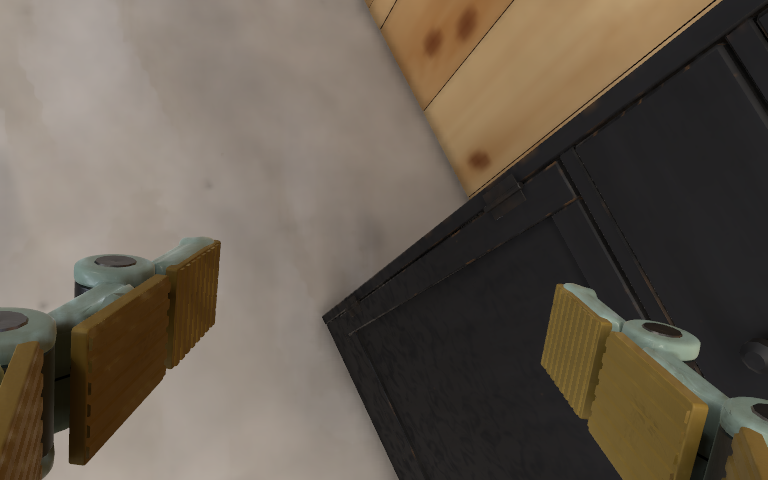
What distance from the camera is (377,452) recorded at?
3.931ft

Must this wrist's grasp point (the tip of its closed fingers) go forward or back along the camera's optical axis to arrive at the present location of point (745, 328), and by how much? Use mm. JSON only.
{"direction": "forward", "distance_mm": 250}

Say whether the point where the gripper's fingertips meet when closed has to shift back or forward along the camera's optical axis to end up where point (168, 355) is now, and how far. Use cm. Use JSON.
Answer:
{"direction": "back", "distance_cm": 2.4}

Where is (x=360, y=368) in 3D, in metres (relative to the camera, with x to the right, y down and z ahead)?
(-0.047, 0.259, 1.166)

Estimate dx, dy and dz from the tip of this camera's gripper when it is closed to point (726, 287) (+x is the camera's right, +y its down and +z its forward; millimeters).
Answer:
(267, 10, 252)

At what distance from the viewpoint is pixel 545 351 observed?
0.703ft

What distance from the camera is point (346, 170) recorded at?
54.96 inches

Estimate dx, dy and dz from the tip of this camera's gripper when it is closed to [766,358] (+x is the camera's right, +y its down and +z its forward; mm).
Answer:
(271, 57, 212)

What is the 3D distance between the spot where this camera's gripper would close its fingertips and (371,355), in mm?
929

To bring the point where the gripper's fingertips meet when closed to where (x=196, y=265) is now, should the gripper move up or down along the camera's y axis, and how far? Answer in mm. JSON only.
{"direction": "up", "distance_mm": 19}

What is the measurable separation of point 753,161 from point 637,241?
0.401 feet

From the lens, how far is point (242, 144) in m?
1.317

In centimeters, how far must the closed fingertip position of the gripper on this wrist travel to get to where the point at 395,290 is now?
72.1

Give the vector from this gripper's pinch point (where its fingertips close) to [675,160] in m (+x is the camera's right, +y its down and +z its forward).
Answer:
(0.227, -0.089, 0.252)

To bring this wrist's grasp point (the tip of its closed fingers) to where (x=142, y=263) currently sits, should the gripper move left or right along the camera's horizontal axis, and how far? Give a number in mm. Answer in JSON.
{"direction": "left", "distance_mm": 70}

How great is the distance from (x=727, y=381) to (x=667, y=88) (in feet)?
0.804

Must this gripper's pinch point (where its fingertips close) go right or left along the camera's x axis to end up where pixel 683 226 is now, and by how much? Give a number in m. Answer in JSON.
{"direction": "right", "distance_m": 0.240}

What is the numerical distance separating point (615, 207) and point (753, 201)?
0.116 m

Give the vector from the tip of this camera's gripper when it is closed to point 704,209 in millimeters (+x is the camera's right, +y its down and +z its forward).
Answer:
(246, -50, 246)

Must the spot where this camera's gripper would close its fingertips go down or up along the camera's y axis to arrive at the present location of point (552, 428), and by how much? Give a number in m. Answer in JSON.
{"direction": "down", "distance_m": 0.204}
